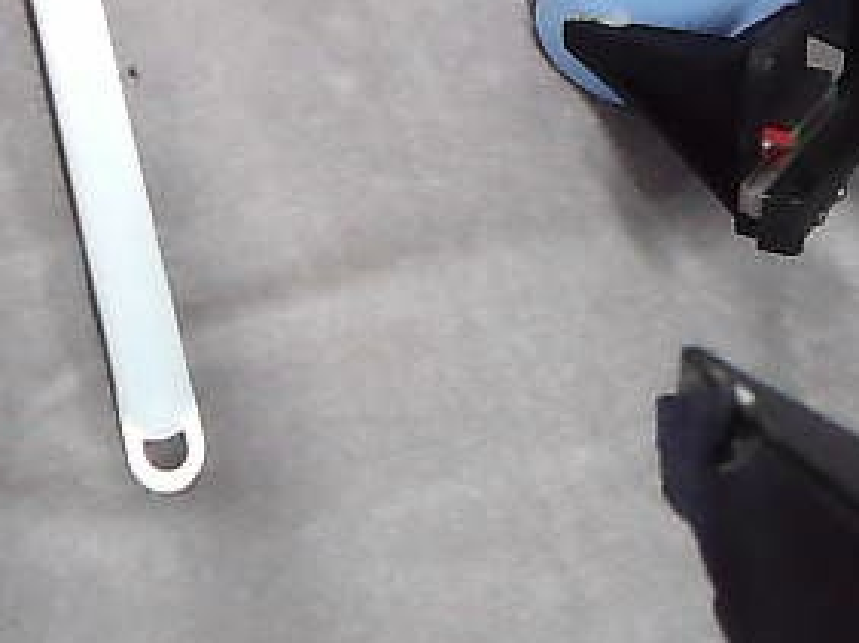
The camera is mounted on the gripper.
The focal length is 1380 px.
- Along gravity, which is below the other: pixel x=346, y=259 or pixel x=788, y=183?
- pixel x=346, y=259
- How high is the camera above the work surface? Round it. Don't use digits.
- thirteen inches
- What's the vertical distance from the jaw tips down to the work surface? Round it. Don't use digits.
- eight inches
